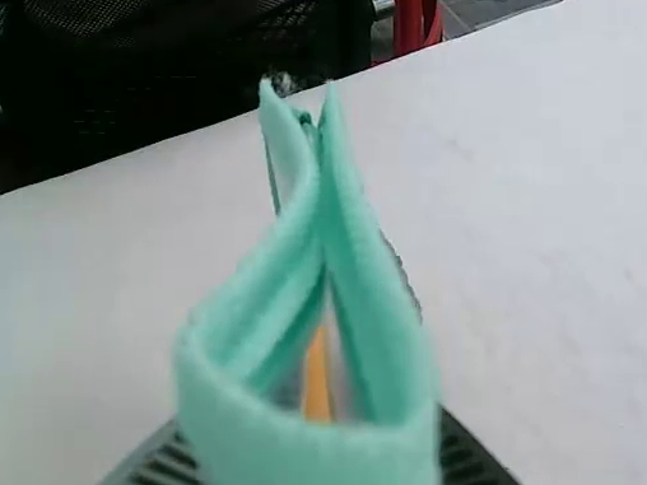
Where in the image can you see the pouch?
(302,438)

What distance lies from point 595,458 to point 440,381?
8.7 centimetres

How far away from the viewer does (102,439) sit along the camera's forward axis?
0.320 metres

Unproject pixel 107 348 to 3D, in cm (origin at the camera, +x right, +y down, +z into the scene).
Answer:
(-12.7, 6.2, 34.2)

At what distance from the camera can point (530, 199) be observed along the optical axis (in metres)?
0.374

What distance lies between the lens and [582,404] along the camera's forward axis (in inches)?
12.42

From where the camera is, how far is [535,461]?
303 mm

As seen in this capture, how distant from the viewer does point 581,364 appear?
32.5cm

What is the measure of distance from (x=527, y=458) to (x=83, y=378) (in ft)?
0.817

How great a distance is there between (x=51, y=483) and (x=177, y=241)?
151 millimetres

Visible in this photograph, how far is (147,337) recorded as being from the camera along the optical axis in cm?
34.3

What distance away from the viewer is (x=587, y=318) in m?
0.337

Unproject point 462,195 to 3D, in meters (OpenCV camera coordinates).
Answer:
(0.091, -0.031, 0.377)

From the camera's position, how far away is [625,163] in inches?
15.15

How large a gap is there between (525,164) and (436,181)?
6.1 centimetres
